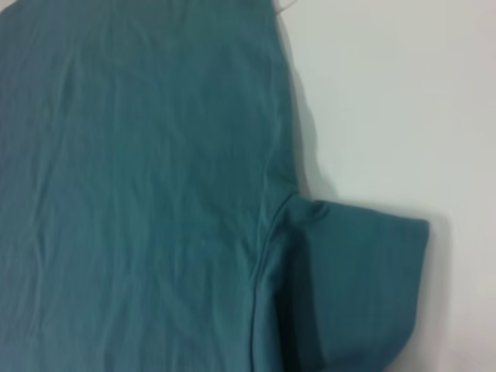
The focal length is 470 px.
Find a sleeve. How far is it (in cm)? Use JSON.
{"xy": [345, 297], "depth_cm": 23.9}
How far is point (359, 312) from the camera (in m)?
0.233
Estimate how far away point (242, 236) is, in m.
0.284
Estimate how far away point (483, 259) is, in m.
0.215
